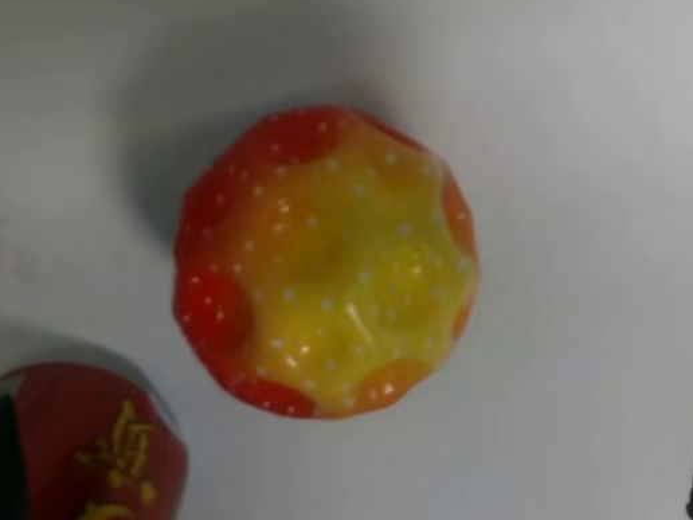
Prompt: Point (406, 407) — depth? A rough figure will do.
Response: 0.24 m

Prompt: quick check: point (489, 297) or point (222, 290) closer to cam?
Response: point (222, 290)

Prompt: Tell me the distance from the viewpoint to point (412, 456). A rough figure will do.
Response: 0.24 m

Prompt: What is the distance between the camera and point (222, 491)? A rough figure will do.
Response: 0.25 m

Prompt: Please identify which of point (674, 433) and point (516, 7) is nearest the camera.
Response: point (516, 7)

